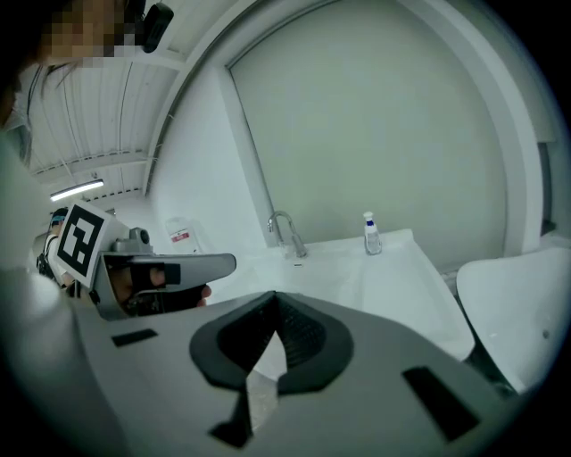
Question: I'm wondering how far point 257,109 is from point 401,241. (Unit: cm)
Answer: Around 117.2 centimeters

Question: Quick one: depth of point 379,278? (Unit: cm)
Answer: Around 33.9 centimeters

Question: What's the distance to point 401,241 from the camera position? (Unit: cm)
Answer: Around 42.8 centimeters

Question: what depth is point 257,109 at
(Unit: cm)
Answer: Around 77.5 centimeters

